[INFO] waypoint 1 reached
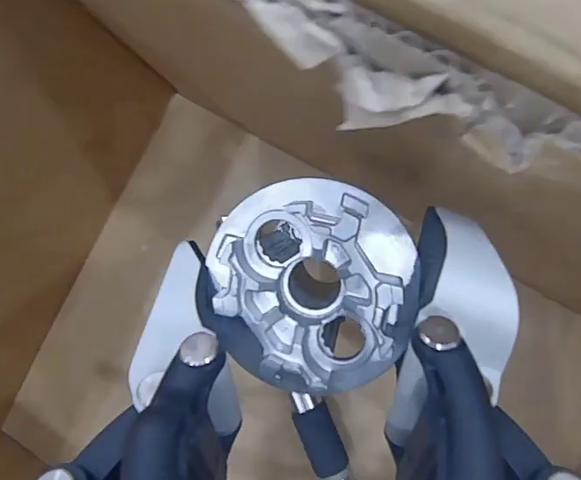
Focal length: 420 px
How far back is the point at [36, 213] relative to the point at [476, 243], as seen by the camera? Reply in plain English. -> Subtracting the depth of the point at [476, 243] from that of the point at [36, 213] gives 0.10 m.
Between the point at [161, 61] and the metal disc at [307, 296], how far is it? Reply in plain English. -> The segment joining the metal disc at [307, 296] and the point at [161, 61] has a length of 0.12 m.
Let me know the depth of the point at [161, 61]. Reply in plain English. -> The range from the camera to the point at [161, 61] is 0.17 m.
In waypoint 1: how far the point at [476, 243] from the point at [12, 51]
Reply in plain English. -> distance from the point at [476, 243] to the point at [12, 51] is roughly 0.16 m
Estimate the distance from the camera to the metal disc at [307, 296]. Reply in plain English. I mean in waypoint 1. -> Looking through the camera, the metal disc at [307, 296] is about 0.11 m away.
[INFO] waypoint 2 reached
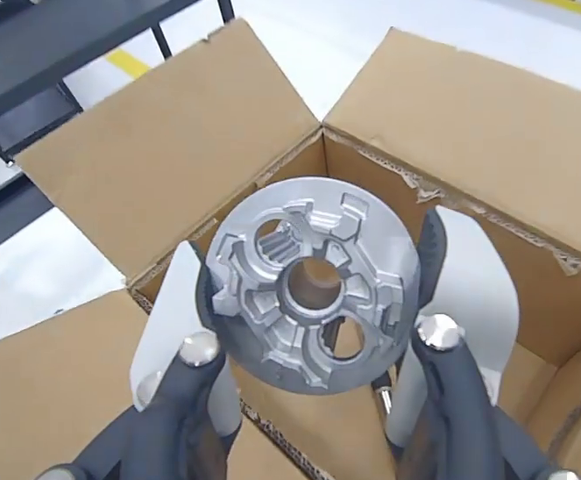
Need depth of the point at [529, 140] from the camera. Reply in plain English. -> The range from the camera to the point at [529, 140] is 0.32 m.
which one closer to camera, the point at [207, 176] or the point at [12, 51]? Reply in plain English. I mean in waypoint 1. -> Of the point at [12, 51] and the point at [207, 176], the one nearer the lens is the point at [12, 51].
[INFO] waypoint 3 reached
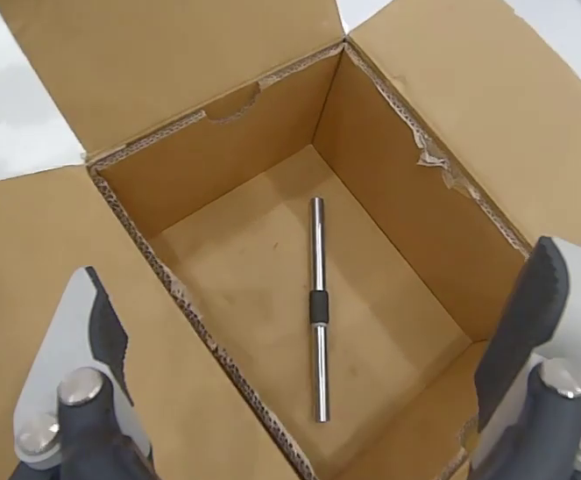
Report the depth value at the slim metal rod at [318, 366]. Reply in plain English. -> Seen from the camera, the slim metal rod at [318, 366] lies at a depth of 0.40 m.
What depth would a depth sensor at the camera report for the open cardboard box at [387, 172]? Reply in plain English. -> Relative to the camera, the open cardboard box at [387, 172] sits at a depth of 0.40 m.
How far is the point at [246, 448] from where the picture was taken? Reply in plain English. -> From where the picture was taken, the point at [246, 448] is about 0.23 m away.
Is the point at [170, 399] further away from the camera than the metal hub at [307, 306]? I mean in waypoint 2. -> no
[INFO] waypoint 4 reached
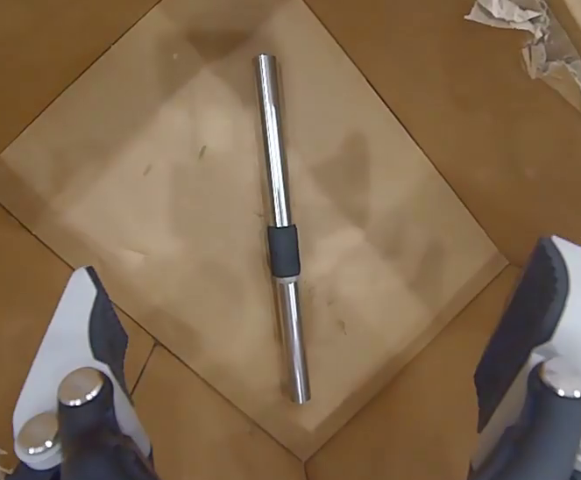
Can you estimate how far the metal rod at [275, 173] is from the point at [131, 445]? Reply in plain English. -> Going straight from the point at [131, 445] to the metal rod at [275, 173] covers 0.20 m.
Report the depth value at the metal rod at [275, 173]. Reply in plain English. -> The camera is separated from the metal rod at [275, 173] by 0.26 m.
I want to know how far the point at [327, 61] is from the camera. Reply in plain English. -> Seen from the camera, the point at [327, 61] lies at a depth of 0.27 m.
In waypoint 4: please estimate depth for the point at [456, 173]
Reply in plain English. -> The distance from the camera to the point at [456, 173] comes out to 0.26 m.
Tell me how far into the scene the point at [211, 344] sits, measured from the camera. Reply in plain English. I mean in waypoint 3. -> The range from the camera to the point at [211, 344] is 0.26 m.
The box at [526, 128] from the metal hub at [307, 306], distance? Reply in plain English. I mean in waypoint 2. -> The box at [526, 128] and the metal hub at [307, 306] are 0.30 m apart.
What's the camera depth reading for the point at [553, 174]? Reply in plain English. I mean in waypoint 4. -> Along the camera's viewing axis, the point at [553, 174] is 0.18 m out.
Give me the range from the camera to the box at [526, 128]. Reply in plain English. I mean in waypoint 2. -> Measured from the camera, the box at [526, 128] is 0.32 m away.
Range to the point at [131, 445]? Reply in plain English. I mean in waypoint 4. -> From where the picture was taken, the point at [131, 445] is about 0.08 m away.
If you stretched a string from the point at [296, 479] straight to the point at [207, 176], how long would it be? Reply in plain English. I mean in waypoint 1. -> The Euclidean distance from the point at [296, 479] to the point at [207, 176] measures 0.16 m.
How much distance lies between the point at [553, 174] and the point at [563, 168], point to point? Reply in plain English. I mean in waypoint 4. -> The distance of the point at [553, 174] from the point at [563, 168] is about 0.01 m.
